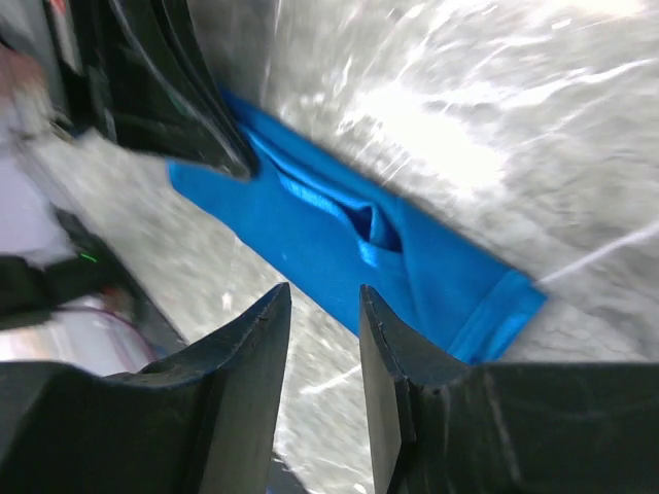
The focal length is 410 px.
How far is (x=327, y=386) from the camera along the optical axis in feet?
0.932

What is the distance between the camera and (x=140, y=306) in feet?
1.611

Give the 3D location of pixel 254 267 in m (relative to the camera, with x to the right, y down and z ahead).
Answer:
(-0.061, 0.016, 0.298)

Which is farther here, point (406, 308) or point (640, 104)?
point (406, 308)

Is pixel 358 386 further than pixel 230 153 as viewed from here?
Yes

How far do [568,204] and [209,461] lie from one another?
0.143 metres

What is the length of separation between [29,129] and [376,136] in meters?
0.629

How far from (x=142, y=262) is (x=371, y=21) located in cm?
37.6

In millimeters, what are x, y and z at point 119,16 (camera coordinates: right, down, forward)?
(-96, -101, 177)

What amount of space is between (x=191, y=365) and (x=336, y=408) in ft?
0.755

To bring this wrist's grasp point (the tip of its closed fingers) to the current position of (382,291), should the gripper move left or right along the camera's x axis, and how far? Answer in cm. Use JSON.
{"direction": "right", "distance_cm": 2.7}

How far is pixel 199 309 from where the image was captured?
38.6cm

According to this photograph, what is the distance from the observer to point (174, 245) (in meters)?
0.378

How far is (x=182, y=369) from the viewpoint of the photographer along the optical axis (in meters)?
0.073

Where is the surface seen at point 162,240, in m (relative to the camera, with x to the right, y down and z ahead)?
(-0.171, -0.004, 0.395)

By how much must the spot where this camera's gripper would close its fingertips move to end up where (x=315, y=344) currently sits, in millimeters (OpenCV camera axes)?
(-10, 50, 129)

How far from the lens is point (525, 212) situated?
0.520 ft

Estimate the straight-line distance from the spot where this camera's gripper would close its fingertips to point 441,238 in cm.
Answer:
6.3

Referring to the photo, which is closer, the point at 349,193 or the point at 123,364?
the point at 349,193

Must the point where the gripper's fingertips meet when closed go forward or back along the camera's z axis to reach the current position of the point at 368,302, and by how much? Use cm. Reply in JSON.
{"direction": "back", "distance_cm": 2.5}

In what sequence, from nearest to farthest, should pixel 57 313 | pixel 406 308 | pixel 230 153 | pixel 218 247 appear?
pixel 406 308
pixel 230 153
pixel 218 247
pixel 57 313

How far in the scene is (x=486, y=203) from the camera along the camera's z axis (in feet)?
0.551

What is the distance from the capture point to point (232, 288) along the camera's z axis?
33.1 centimetres

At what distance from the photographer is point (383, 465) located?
0.256ft

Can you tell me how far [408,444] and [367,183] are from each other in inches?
6.07

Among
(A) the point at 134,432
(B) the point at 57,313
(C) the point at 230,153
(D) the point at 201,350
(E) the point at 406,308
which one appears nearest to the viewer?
(A) the point at 134,432

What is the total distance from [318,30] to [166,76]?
79 millimetres
